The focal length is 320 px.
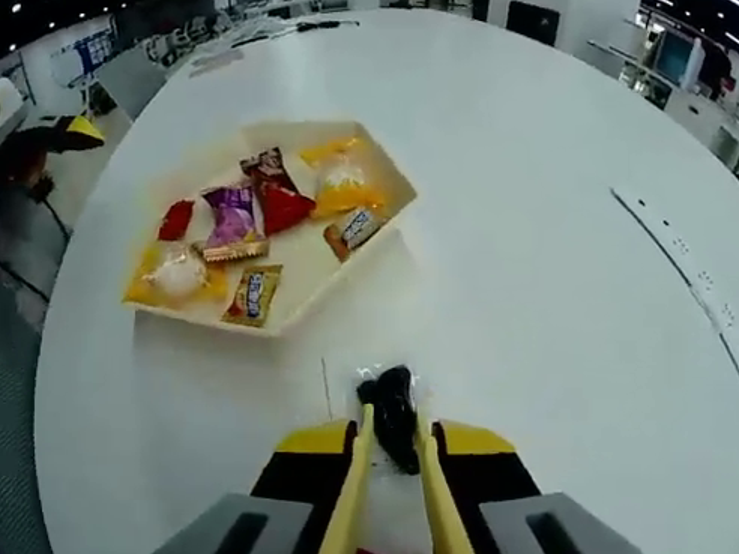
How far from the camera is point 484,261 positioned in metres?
0.193

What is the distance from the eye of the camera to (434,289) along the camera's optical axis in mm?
183

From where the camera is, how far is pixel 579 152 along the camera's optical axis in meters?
0.280

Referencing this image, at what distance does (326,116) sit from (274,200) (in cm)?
17.7

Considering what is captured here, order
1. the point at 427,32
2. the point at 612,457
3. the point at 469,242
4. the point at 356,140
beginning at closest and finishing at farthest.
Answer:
the point at 612,457
the point at 469,242
the point at 356,140
the point at 427,32

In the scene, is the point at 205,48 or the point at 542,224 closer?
the point at 542,224

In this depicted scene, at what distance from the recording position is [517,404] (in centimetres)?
13.9

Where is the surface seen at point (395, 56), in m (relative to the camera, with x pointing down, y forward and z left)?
(-0.419, 0.494, -0.040)

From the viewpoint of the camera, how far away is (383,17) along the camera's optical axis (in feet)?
3.091

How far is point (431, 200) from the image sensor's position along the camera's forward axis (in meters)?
0.230

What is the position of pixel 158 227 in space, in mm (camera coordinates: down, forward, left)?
(-40, 208, 167)

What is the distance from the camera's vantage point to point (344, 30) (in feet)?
2.398

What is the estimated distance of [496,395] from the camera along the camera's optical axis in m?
0.143

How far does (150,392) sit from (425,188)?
0.243 metres

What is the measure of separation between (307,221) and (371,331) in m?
0.091

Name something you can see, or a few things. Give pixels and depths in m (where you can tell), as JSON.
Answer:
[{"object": "white table", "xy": [568, 299], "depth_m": 0.172}, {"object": "cream hexagonal tray", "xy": [392, 210]}, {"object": "small black wrapped candy", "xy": [394, 413], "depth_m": 0.132}]

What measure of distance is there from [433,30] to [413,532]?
104.7 cm

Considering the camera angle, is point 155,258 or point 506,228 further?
point 506,228
